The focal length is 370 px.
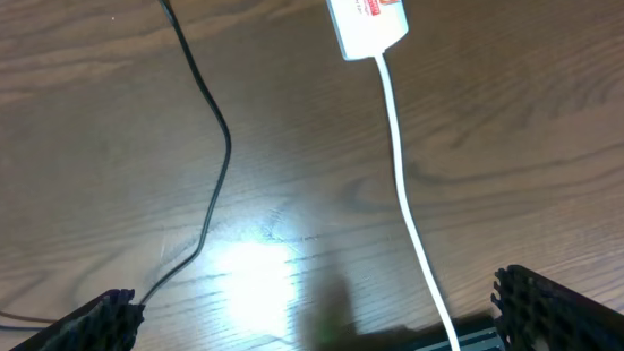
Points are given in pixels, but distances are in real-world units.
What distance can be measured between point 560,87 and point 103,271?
1.733ft

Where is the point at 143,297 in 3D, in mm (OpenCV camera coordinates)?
(-190, 137, 406)

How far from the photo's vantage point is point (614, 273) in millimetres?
439

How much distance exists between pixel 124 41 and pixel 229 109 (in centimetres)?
12.0

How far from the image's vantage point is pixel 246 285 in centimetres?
41.2

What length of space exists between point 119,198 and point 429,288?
35.7 cm

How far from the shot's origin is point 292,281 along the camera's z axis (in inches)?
16.30

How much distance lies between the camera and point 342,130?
383 mm

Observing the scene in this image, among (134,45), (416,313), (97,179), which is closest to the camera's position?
(134,45)

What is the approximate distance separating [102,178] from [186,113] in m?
0.113

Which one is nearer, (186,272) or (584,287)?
(186,272)

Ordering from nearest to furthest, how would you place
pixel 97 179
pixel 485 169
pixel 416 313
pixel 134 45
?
pixel 134 45 → pixel 97 179 → pixel 485 169 → pixel 416 313

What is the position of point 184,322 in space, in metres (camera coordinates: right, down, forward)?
(-0.147, 0.168, 0.416)

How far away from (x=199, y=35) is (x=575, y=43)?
38.1cm

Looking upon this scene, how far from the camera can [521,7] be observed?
1.214ft

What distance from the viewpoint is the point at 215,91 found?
36.6 centimetres

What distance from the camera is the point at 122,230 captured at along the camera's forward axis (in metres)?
0.389

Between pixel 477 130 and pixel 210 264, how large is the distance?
32.2cm

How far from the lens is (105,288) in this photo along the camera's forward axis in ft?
1.316

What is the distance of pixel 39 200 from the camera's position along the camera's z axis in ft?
1.233

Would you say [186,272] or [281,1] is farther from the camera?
[186,272]

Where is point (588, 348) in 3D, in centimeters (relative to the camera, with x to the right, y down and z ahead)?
(4.8, 3.0, 6.4)
